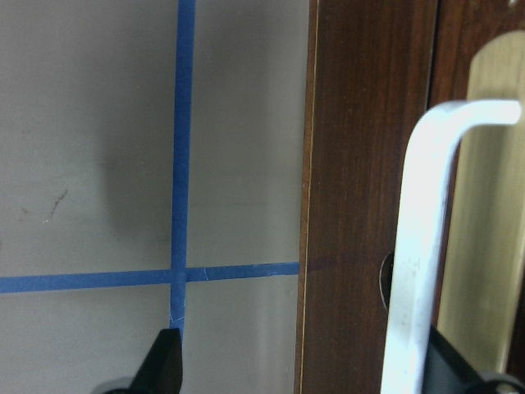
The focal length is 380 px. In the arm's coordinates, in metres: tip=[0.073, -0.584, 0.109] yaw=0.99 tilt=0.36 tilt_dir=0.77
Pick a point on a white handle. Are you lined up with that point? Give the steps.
White handle: at (438, 133)
Where the gripper would land: (226, 253)
Offset right in the image ≈ 0.025 m
Offset up in the image ≈ 0.084 m
Image right, in the arm's axes = (cos(yaw), sin(yaw)) = (cos(0.99), sin(0.99)) = (0.549, 0.836)
Image up, in the arm's axes = (-sin(yaw), cos(yaw)) = (-0.836, 0.549)
Move = offset right × image right + offset up × image up = 0.025 × (0.549, 0.836) + 0.084 × (-0.836, 0.549) = (-0.056, 0.067) m
Target = tip + move = (0.073, -0.584) + (-0.056, 0.067) = (0.017, -0.517) m
Distance to move = √((-0.056)² + 0.067²) = 0.087 m
Lined up (within 0.02 m)? 0.087 ≥ 0.02, so no
